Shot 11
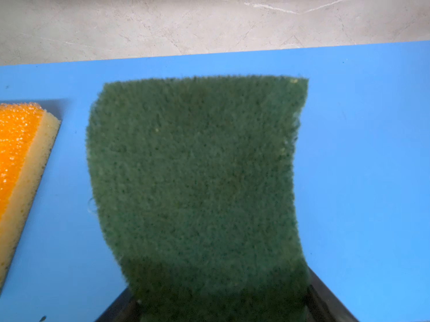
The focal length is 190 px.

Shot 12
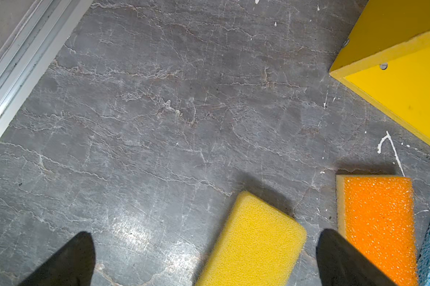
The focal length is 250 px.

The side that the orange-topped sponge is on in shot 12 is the right.
